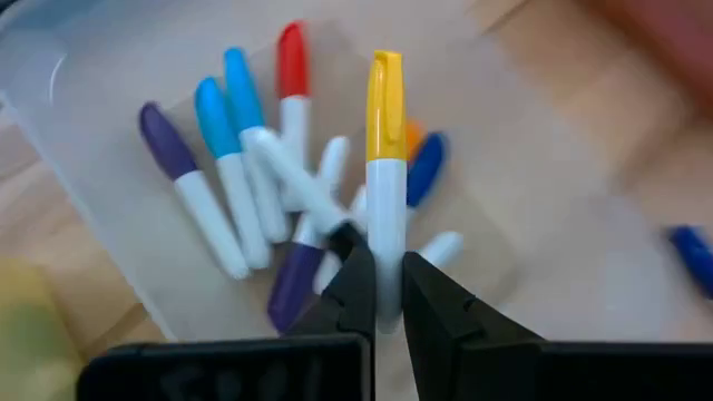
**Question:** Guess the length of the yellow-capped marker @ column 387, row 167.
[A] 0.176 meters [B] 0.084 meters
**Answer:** B

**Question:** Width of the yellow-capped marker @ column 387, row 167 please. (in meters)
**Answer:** 0.011 meters.

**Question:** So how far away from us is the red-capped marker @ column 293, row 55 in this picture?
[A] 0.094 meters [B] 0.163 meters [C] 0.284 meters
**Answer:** B

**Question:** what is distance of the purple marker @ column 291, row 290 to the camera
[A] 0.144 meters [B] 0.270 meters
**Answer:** A

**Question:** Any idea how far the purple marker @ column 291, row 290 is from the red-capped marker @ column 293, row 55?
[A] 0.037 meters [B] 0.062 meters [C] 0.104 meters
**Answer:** C

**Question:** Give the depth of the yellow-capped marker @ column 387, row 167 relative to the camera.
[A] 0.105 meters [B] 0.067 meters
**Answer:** A

